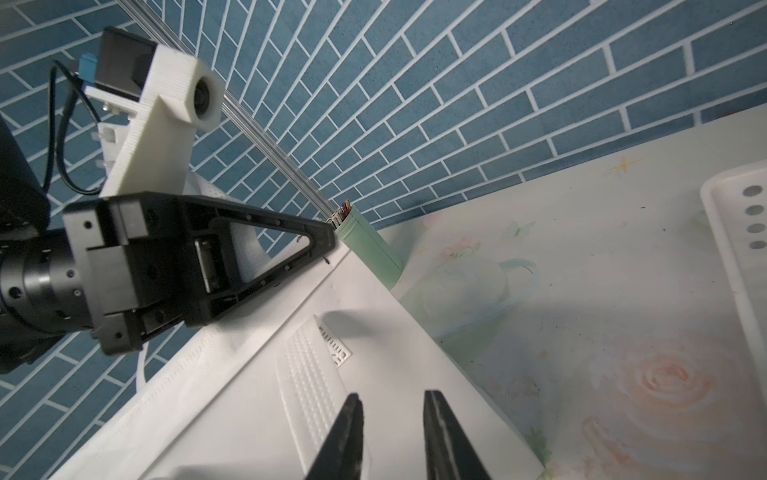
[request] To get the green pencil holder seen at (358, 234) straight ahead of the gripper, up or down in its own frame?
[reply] down
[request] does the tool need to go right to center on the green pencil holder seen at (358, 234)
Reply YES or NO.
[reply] NO
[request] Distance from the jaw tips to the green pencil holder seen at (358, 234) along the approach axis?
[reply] 39 cm
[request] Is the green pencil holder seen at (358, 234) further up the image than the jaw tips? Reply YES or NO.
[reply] YES
